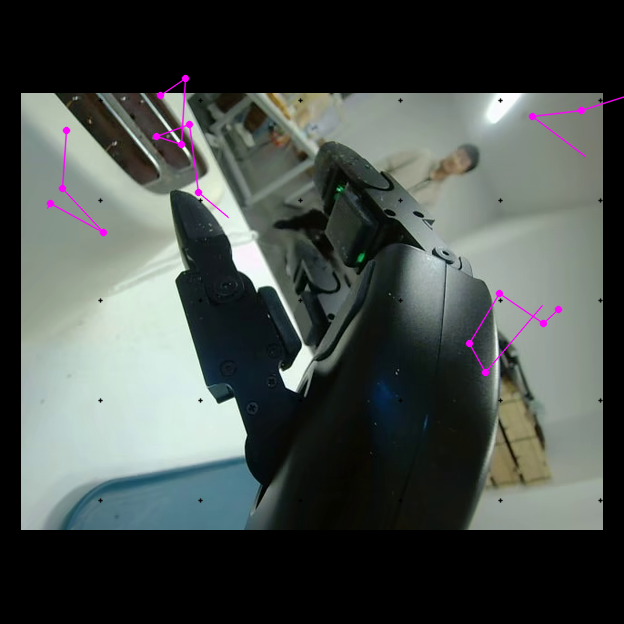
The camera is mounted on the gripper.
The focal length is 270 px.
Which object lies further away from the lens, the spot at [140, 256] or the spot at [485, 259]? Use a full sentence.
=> Given the spot at [140, 256] and the spot at [485, 259], the farther one from the lens is the spot at [485, 259].
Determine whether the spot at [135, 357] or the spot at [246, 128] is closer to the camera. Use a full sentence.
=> Between the spot at [246, 128] and the spot at [135, 357], the nearer to the camera turns out to be the spot at [135, 357].
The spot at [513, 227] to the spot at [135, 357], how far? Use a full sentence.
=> The 3D distance between the spot at [513, 227] and the spot at [135, 357] comes to 3.47 m.
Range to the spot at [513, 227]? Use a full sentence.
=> The camera is separated from the spot at [513, 227] by 2.72 m.
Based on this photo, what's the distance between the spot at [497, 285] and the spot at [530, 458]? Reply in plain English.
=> Straight-line distance, the spot at [497, 285] to the spot at [530, 458]: 1.64 m.
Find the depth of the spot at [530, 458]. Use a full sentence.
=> The camera is separated from the spot at [530, 458] by 2.45 m.
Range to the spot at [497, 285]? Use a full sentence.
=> The range from the camera to the spot at [497, 285] is 2.76 m.
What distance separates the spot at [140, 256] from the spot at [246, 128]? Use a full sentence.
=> A straight line from the spot at [140, 256] to the spot at [246, 128] would be 3.07 m long.
